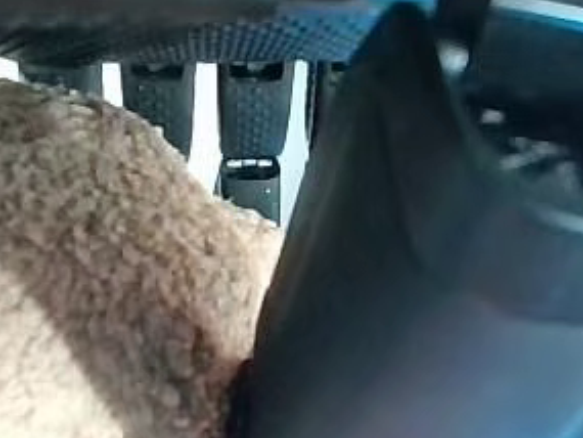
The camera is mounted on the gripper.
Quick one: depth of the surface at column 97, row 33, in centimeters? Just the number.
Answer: 7.1
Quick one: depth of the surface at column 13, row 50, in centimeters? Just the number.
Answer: 7.3
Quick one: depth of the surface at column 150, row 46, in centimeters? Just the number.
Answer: 7.3
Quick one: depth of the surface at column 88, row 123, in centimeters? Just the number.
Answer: 8.0
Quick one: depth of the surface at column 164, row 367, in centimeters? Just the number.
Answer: 7.8
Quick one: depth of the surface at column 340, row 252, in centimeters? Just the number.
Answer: 6.4
